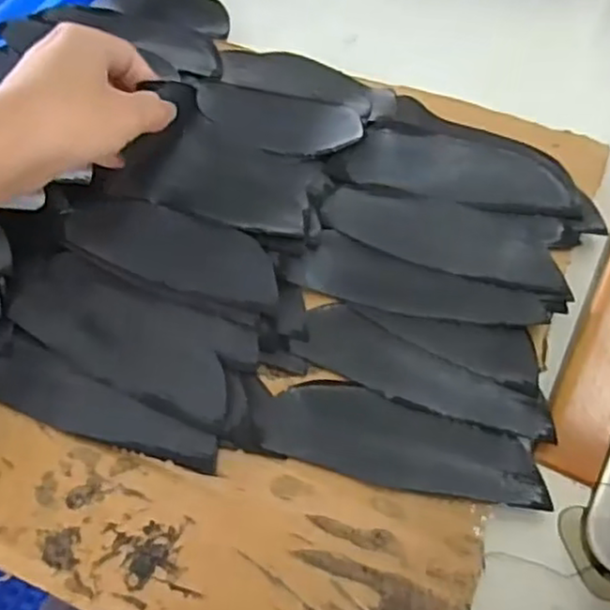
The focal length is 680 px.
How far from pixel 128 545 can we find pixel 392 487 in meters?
0.123

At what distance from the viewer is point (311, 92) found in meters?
0.447

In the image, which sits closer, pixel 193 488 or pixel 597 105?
pixel 193 488

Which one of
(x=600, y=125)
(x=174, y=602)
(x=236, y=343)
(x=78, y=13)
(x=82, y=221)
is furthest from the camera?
(x=78, y=13)

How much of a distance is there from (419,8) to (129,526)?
41.3cm

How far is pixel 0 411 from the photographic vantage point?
1.117ft

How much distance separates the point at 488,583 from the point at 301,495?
90 millimetres

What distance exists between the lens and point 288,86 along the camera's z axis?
450 mm

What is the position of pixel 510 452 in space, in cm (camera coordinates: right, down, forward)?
(9.7, 7.0, 32.1)

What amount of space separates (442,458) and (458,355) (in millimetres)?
56

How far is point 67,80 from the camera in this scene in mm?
301

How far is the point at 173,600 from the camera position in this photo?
0.293m

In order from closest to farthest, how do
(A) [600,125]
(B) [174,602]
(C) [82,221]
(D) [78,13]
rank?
(B) [174,602] < (C) [82,221] < (A) [600,125] < (D) [78,13]

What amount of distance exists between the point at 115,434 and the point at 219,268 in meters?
0.103

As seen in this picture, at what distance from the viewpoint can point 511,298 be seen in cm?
35.9

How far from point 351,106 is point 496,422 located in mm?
215

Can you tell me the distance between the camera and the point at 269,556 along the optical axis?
30.0 cm

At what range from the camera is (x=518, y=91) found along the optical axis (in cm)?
45.4

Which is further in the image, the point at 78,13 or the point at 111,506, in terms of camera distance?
the point at 78,13

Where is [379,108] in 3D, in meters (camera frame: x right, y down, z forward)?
(0.046, -0.120, 0.419)

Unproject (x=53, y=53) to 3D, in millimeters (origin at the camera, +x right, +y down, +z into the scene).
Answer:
(-111, -111, 301)

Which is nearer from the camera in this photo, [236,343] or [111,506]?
[111,506]

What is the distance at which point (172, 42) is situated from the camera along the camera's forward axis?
48.1cm
